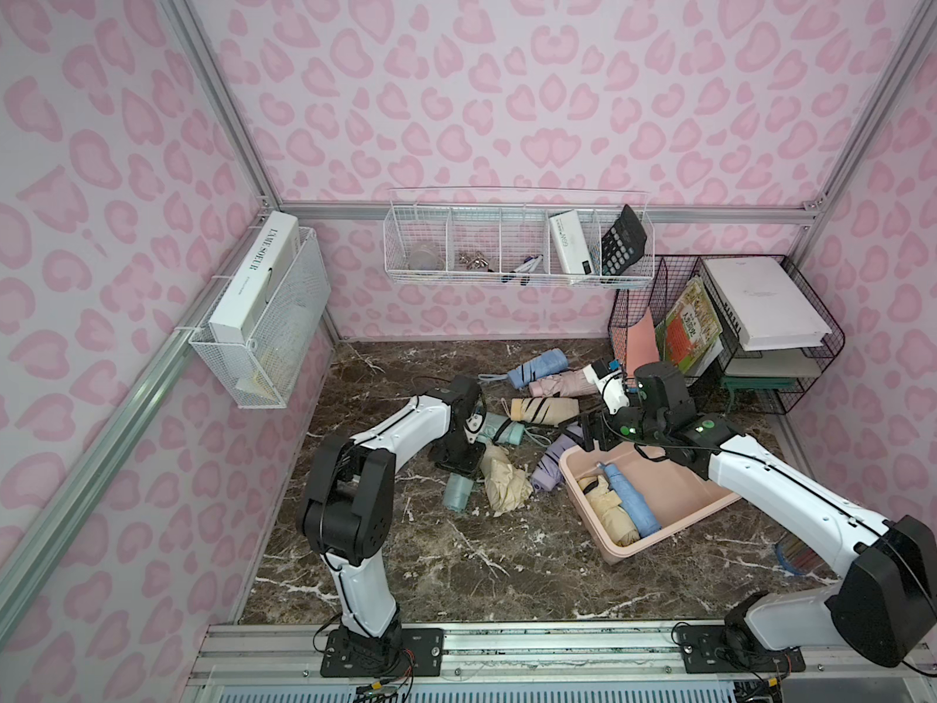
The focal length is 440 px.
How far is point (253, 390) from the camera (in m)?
0.784
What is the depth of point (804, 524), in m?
0.472
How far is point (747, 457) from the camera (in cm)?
53.9
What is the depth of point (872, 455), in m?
0.871
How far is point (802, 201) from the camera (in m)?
0.966
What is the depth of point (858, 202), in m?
0.896
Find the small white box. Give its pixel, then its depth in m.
(570, 235), 0.929 m
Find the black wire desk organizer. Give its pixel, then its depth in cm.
(759, 324), 91.5 cm
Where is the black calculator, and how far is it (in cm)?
(622, 245), 93.5 cm
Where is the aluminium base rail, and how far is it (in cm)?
(640, 655), 75.2 cm
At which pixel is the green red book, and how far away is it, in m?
(692, 326), 1.031 m
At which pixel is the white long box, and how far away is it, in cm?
(233, 319), 66.4 cm
